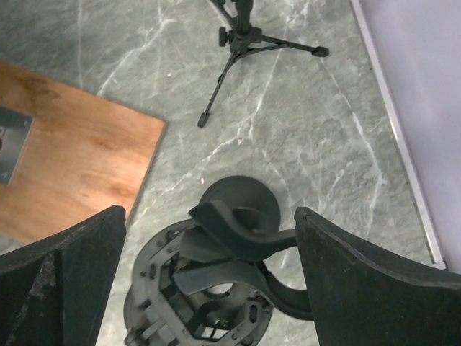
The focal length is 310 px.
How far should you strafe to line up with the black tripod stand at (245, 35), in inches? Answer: About 1.3 in to the right.
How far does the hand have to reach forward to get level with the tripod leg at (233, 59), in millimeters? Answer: Around 288 mm forward.
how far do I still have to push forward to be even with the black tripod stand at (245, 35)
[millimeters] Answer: Around 268 mm to go.
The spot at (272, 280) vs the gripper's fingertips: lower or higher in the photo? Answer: The spot at (272, 280) is lower in the photo.
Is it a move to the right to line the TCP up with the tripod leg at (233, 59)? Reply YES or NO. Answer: YES
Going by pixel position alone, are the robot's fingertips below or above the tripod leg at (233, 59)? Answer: In the picture, the robot's fingertips are below the tripod leg at (233, 59).
